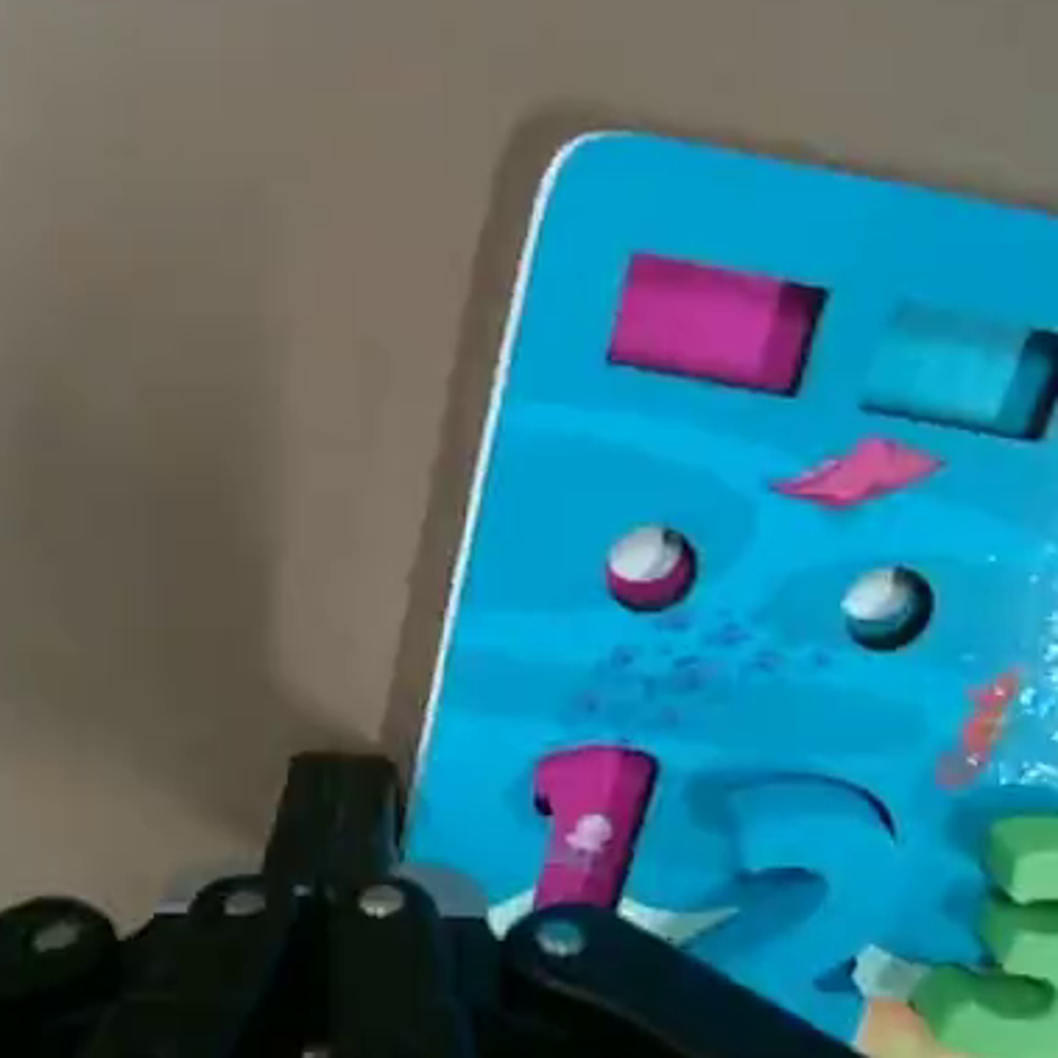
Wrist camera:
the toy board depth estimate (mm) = 148
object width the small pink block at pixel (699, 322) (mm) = 13
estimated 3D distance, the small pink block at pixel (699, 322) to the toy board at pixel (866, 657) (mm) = 53
